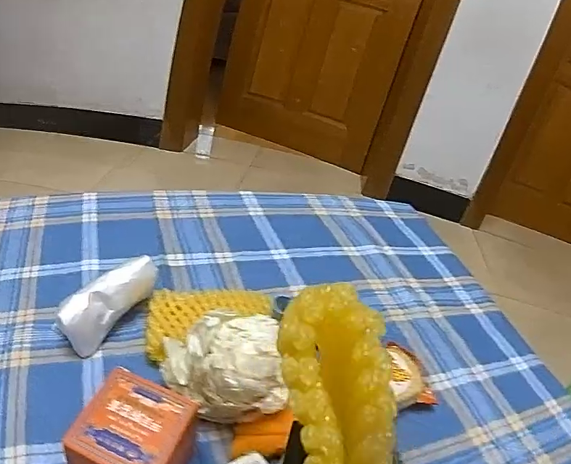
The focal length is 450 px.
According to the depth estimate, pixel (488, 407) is 0.26 meters from the camera.
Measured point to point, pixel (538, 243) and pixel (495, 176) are 0.48 meters apart.
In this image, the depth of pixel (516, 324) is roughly 1.31 meters.
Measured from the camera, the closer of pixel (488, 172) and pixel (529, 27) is pixel (529, 27).
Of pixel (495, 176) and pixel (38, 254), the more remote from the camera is pixel (495, 176).
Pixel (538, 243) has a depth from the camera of 1.92 meters.
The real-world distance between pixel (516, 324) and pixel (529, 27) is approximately 1.12 meters.
